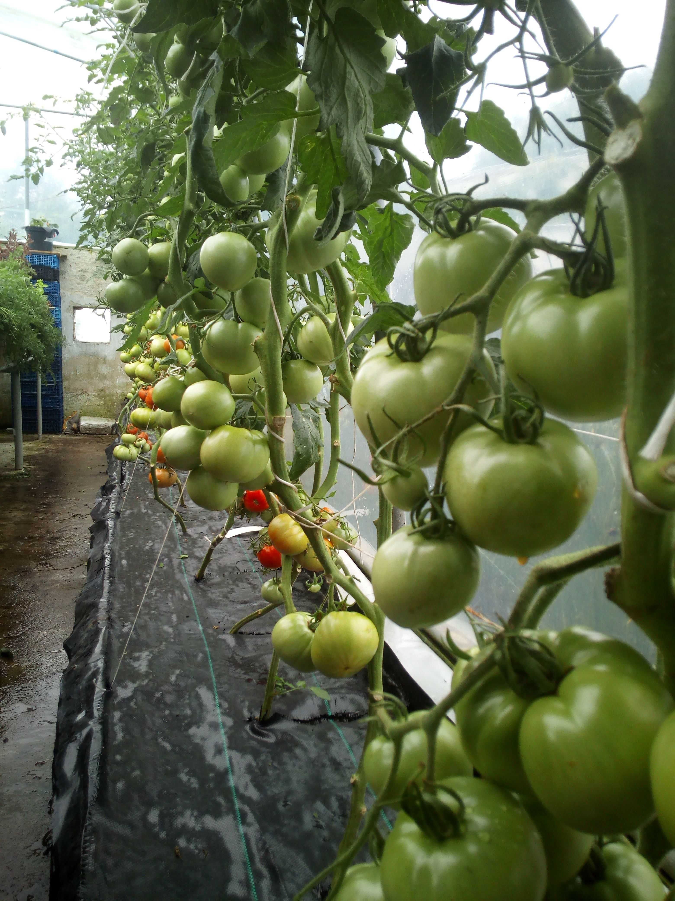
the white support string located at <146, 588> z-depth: 195.3 cm
